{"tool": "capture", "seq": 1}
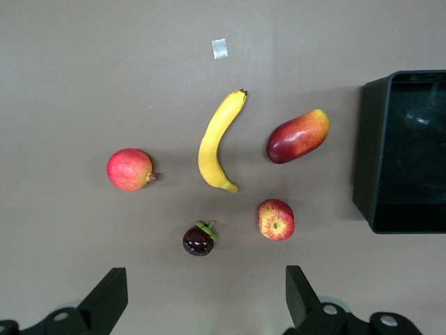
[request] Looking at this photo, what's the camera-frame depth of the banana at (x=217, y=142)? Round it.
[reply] Approximately 0.48 m
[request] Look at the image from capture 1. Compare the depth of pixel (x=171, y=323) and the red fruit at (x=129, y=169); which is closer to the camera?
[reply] The red fruit at (x=129, y=169)
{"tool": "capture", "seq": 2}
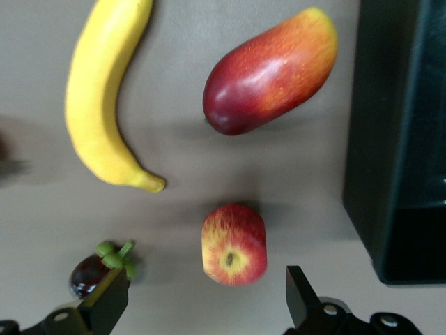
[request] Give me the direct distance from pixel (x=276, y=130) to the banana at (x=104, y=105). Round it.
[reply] Approximately 0.16 m
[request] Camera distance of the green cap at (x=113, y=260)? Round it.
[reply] Approximately 0.29 m
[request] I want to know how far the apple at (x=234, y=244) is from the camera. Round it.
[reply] Approximately 0.24 m
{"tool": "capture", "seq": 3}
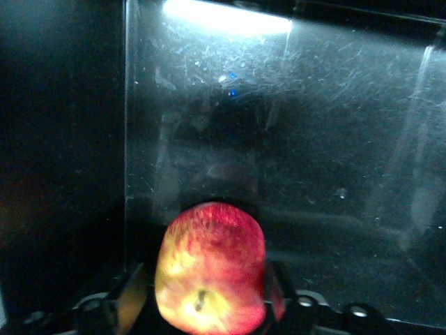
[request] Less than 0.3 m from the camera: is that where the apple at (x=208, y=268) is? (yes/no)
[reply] Yes
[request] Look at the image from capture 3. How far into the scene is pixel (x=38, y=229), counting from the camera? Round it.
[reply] Approximately 0.11 m
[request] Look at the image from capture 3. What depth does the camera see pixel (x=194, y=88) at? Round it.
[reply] Approximately 0.16 m
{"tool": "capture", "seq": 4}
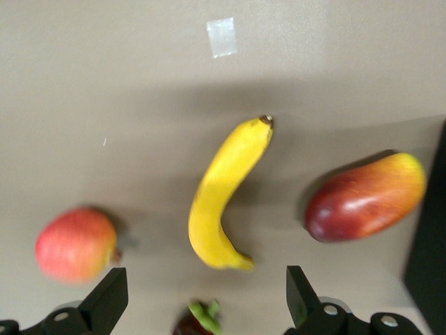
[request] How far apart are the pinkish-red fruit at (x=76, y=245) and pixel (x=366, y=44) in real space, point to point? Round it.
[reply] Approximately 0.34 m
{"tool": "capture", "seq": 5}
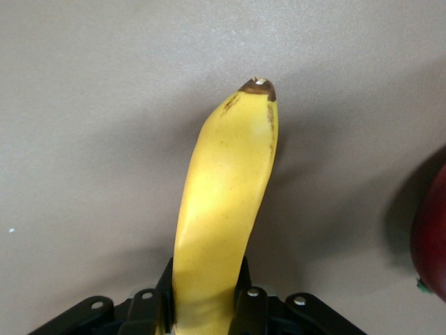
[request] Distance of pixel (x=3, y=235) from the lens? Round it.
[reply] Approximately 0.17 m
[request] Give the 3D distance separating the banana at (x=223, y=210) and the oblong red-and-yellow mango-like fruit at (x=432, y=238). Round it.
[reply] Approximately 0.09 m
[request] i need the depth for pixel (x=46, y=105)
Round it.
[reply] Approximately 0.14 m
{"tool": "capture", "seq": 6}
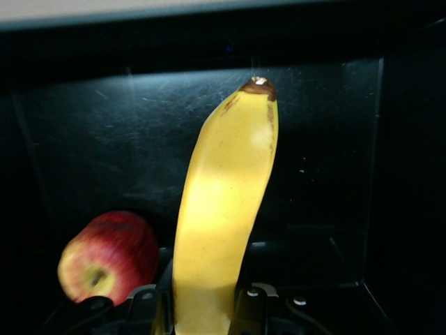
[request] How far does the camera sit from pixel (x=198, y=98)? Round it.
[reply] Approximately 0.22 m
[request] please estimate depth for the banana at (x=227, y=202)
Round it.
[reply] Approximately 0.11 m
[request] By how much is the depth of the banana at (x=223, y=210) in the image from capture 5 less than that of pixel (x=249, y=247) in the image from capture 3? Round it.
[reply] 0.03 m
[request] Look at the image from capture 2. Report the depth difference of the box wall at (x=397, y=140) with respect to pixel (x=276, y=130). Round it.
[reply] Approximately -0.09 m
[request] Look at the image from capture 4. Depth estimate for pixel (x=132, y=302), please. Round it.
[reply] Approximately 0.39 m
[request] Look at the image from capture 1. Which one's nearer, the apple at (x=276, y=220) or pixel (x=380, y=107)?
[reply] Pixel (x=380, y=107)
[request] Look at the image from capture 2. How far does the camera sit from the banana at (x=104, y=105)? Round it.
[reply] Approximately 0.23 m
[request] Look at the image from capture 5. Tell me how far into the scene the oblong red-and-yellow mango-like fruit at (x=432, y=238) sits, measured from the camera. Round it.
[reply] Approximately 0.12 m
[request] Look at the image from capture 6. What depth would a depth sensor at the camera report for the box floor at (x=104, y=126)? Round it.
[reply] Approximately 0.23 m
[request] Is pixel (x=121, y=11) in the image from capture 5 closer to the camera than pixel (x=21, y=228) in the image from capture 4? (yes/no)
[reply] Yes
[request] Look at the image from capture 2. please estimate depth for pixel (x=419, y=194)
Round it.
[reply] Approximately 0.28 m
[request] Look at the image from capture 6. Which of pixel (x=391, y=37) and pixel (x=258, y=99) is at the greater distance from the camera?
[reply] Pixel (x=391, y=37)
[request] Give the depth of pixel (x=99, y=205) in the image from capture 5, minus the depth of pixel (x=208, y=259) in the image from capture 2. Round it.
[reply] -0.09 m
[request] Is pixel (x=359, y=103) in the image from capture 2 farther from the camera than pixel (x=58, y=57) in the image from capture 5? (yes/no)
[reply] Yes
